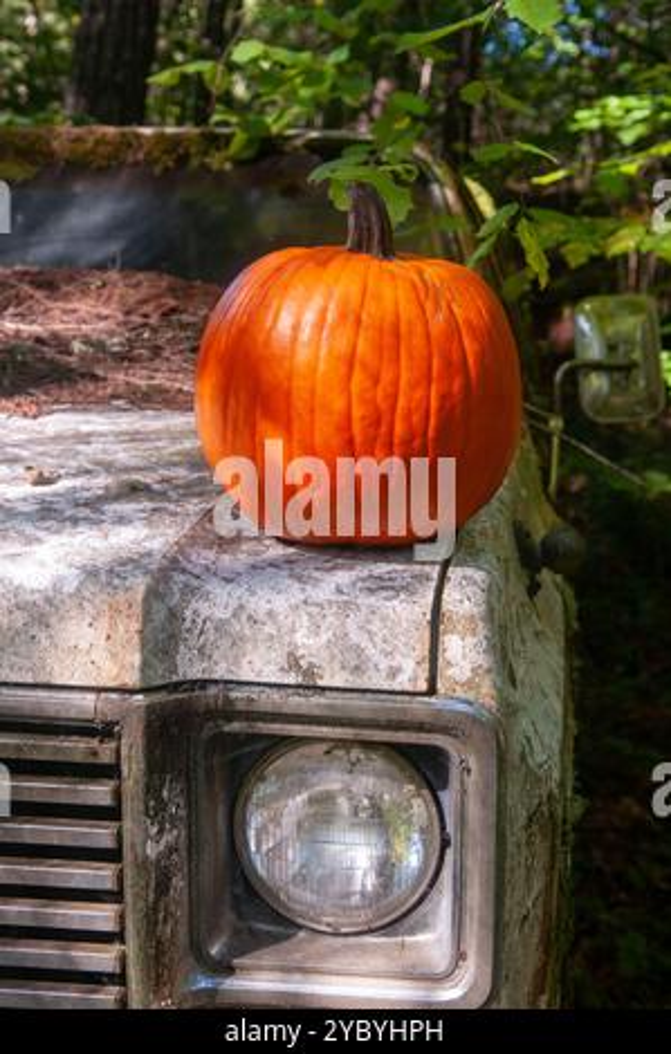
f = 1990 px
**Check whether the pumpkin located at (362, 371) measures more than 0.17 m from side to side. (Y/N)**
Y

